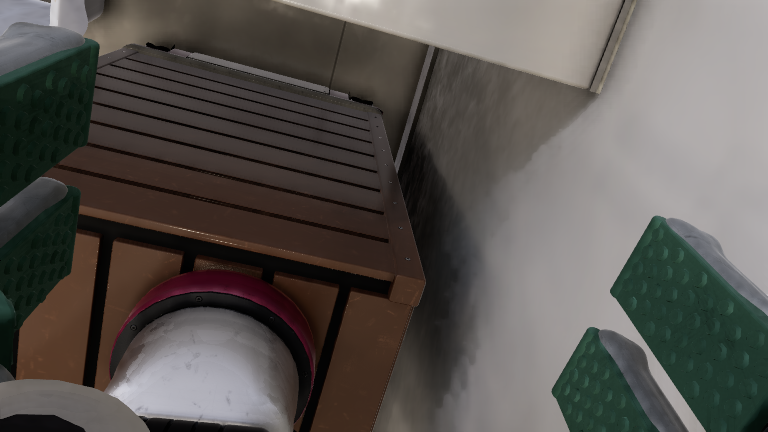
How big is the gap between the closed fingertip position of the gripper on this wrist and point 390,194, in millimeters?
642

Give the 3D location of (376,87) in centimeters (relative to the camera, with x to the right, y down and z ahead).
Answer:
(-1.7, -28.4, 135.2)

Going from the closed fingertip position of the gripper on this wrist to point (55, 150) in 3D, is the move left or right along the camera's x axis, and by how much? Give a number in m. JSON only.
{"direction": "left", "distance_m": 0.051}

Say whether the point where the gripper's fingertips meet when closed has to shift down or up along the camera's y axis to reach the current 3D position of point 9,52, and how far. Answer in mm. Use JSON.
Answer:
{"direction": "up", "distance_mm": 29}

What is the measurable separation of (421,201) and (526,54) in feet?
1.98

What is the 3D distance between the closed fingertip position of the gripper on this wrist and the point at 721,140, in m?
0.30

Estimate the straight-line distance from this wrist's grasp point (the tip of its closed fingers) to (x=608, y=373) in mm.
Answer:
59

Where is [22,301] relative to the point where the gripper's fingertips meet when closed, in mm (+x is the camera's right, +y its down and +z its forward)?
(-58, 10, -22)

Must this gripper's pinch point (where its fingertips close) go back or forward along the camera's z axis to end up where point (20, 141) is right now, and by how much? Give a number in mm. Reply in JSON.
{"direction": "back", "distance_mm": 39}

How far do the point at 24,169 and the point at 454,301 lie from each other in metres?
0.70

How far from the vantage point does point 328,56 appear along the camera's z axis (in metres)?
1.32

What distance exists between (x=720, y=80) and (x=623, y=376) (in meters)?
0.30

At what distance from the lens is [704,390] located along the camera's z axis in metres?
0.10

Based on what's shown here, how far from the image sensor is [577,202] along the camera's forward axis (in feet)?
1.65

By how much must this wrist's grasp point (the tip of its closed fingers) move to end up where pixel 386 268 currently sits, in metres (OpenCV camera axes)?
(0.007, 0.044, 0.444)

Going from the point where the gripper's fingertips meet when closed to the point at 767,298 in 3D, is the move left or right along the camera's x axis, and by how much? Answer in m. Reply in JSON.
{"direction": "right", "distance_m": 0.071}

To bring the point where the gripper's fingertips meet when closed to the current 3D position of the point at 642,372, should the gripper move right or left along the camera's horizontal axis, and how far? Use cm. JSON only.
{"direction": "right", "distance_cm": 5.9}

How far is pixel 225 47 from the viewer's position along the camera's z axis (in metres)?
1.30

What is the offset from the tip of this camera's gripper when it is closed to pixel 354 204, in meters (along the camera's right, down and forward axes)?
(-0.029, -0.019, 0.578)

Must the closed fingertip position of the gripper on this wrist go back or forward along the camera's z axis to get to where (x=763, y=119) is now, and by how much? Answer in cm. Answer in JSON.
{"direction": "forward", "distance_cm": 19.0}
